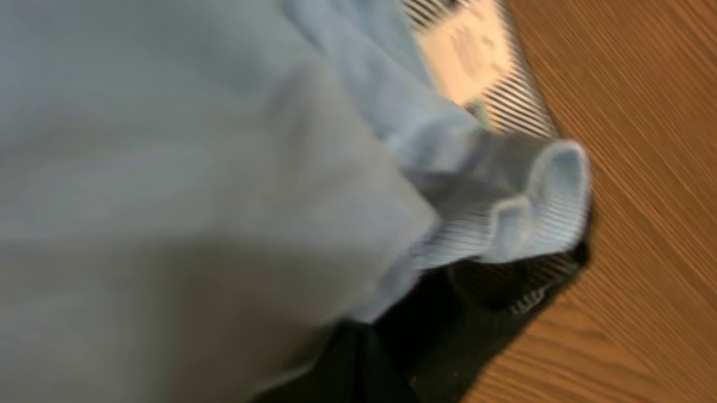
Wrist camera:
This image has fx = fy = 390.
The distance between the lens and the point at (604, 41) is 10.5 inches.
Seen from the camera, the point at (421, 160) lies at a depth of 4.5 inches.
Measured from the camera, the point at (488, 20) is 4.5 inches away.
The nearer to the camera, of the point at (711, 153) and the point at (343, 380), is the point at (343, 380).
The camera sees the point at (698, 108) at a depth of 11.9 inches.
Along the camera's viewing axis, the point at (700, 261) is 12.9 inches out.
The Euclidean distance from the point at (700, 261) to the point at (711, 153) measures 3.6 inches.
